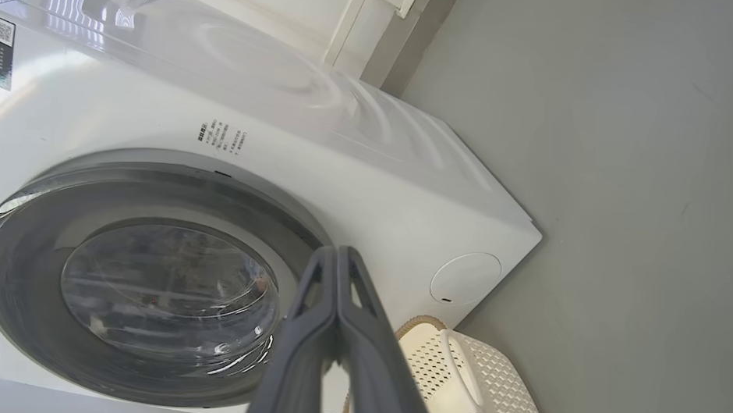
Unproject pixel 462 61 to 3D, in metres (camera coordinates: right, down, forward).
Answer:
(0.224, -0.345, 0.926)

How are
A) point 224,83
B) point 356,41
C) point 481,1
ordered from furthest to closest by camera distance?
point 356,41, point 481,1, point 224,83

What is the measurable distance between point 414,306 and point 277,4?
35.29 inches

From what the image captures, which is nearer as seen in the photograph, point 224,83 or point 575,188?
point 224,83

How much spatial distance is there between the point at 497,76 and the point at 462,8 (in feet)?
1.12

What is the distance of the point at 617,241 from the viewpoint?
47.9cm

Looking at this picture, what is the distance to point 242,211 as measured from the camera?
37.4cm

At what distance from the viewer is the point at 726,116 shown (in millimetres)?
413

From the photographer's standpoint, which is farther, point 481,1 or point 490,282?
point 481,1

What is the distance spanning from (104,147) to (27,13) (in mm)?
131

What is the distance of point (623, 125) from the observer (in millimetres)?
515

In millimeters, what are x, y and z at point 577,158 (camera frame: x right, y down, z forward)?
(292, -68, 564)

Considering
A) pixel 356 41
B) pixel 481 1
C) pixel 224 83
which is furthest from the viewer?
pixel 356 41

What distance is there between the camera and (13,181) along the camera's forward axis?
355 mm

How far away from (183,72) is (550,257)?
51.5cm

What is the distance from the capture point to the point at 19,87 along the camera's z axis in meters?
0.30

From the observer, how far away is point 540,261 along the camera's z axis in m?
0.56

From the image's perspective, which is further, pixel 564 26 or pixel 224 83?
pixel 564 26

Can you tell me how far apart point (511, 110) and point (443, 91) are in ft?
0.90

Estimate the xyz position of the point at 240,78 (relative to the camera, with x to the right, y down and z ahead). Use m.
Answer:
(-0.142, -0.145, 0.415)

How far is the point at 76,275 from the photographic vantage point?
0.46 meters

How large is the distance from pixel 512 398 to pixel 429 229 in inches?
8.11

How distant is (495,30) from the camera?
843 millimetres
